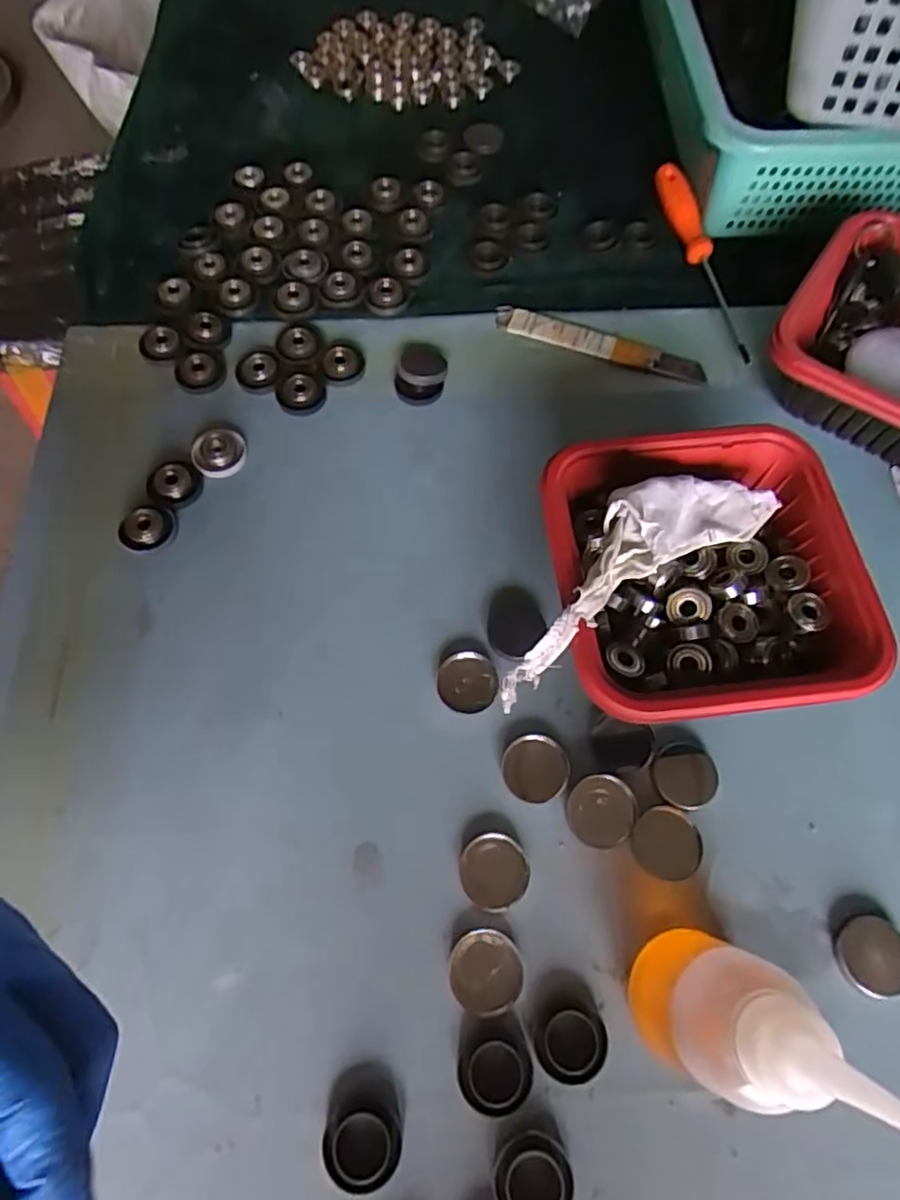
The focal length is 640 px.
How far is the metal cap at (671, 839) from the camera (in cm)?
31.8
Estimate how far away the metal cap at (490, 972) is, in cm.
29.8
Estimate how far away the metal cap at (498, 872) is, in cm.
31.5
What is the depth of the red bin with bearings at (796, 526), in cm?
34.7
